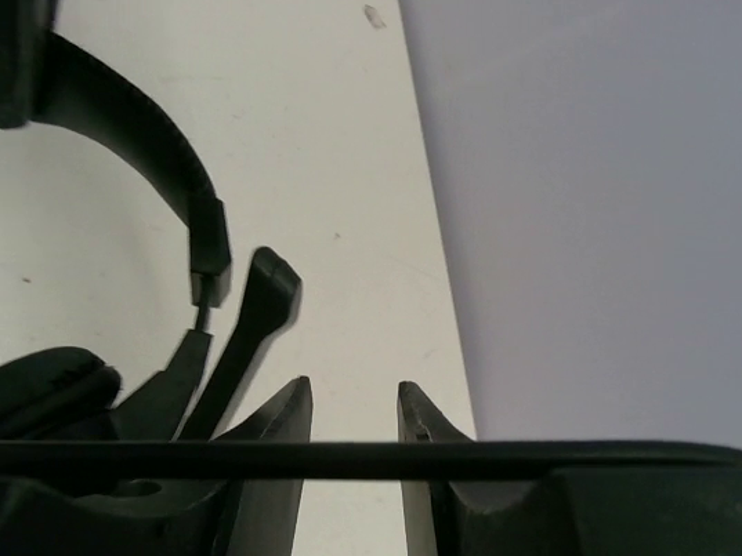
Give the lateral move that would center the gripper on the earcup. Give it in inches. Round it. Just the number. Count right as positive. -3
